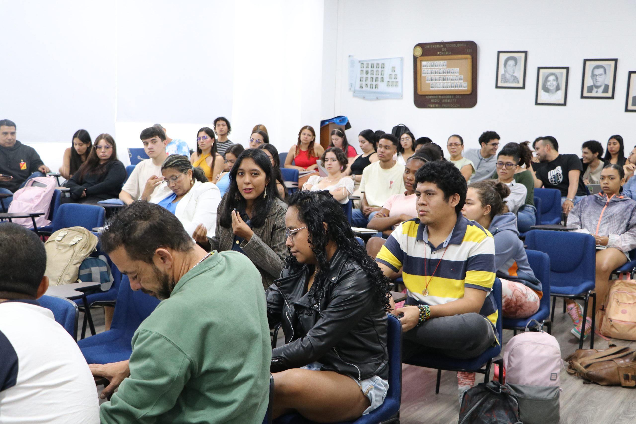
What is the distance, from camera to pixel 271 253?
2.77m

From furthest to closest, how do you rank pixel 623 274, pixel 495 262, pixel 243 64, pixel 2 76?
1. pixel 243 64
2. pixel 2 76
3. pixel 623 274
4. pixel 495 262

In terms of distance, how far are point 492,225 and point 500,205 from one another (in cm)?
13

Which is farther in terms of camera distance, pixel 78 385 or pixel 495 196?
pixel 495 196

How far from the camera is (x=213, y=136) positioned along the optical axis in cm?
622

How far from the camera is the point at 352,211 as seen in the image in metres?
5.50

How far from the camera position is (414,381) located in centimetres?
319

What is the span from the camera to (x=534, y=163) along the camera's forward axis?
6.97m

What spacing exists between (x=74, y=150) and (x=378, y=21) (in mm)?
5654

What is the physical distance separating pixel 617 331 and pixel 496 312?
1.94 metres

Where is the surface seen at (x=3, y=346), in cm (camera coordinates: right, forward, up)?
(-58, 102, -25)

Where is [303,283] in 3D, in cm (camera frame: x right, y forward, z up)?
(-5, 210, -27)

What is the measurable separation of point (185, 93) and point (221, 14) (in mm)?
1540

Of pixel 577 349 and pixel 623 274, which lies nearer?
pixel 577 349

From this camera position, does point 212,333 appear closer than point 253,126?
Yes

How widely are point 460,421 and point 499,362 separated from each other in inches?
12.0

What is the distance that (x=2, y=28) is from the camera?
21.3 ft

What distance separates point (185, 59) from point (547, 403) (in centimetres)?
752

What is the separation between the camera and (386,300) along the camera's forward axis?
1888 mm

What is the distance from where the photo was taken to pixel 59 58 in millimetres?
7047

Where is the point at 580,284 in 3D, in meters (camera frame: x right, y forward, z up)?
(1.68, 3.53, -0.46)

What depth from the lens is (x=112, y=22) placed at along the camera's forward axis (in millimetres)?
7570

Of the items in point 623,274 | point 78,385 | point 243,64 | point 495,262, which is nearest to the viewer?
point 78,385
